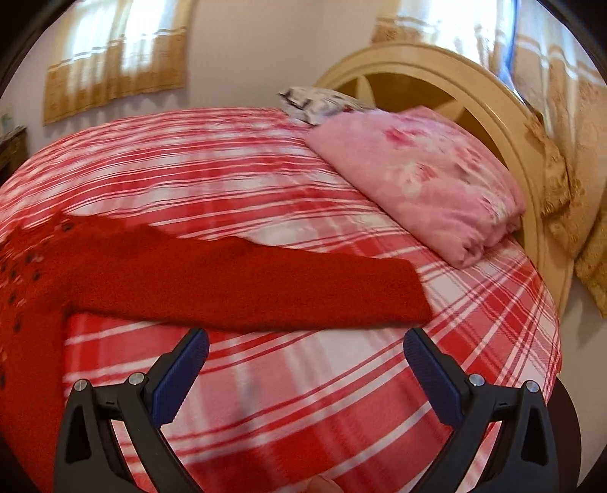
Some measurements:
In camera coordinates, the rounded wooden headboard at (436, 79) has a depth of 609 mm.
From the viewpoint of this photo, point (112, 314) is 168 mm away.
The distance from the camera to point (395, 226) is 368 mm.
The camera sees the patterned pillow at (322, 102) at a depth of 761 mm.
Comparing point (261, 215) and point (250, 137), the smaller distance from the camera belongs to point (261, 215).
Along the camera's viewing axis, the folded pink floral blanket at (421, 178) is 351 mm out.
Of point (437, 173) and point (383, 353), nearest the camera position is point (383, 353).
Relative to the camera, point (379, 208) sits at a depth of 406 mm.
